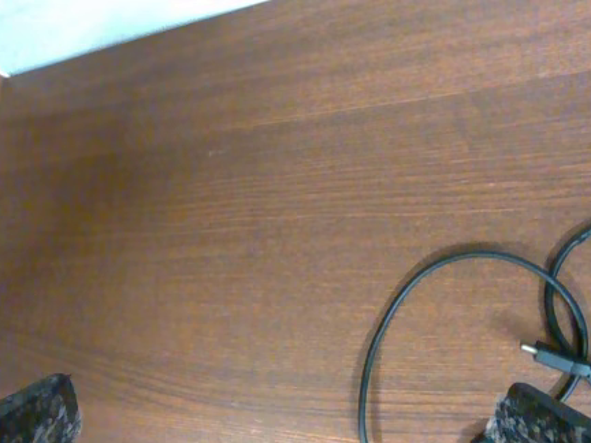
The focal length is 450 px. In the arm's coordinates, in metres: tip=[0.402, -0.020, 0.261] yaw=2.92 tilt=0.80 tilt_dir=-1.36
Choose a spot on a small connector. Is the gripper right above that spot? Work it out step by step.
Small connector: pixel (550, 357)
Spot straight below the gripper: (435, 373)
Error right in the image: about 0.077 m
Error up in the image: about 0.011 m
Image right, in the arm's axes = (cos(yaw), sin(yaw)) = (cos(2.92), sin(2.92)) = (-0.976, 0.220)
Image up, in the arm's axes = (-sin(yaw), cos(yaw)) = (-0.220, -0.976)
Move = error right * image right + error up * image up = 0.077 * (-0.976, 0.220) + 0.011 * (-0.220, -0.976) = (-0.078, 0.006) m
New position = tip + move = (0.402, -0.020) + (-0.078, 0.006) = (0.324, -0.014) m
Length of the move = sqrt((-0.078)^2 + 0.006^2) = 0.078 m
Lined up (within 0.02 m)? 0.078 >= 0.02, so no
